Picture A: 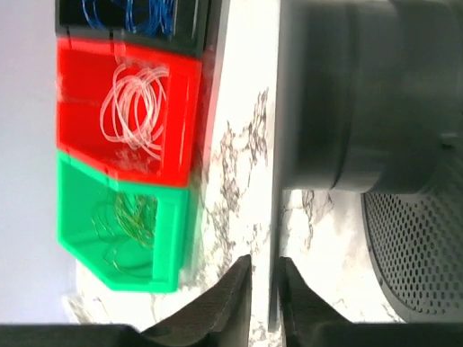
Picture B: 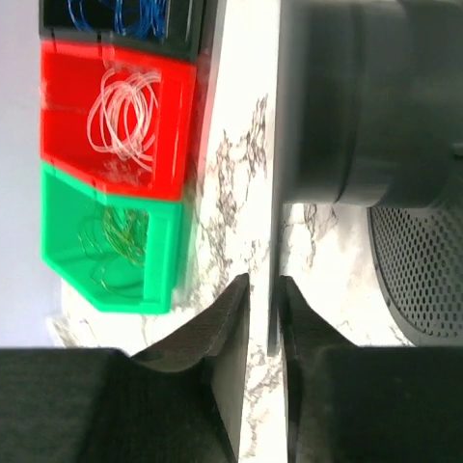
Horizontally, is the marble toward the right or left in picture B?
right

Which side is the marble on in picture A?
right

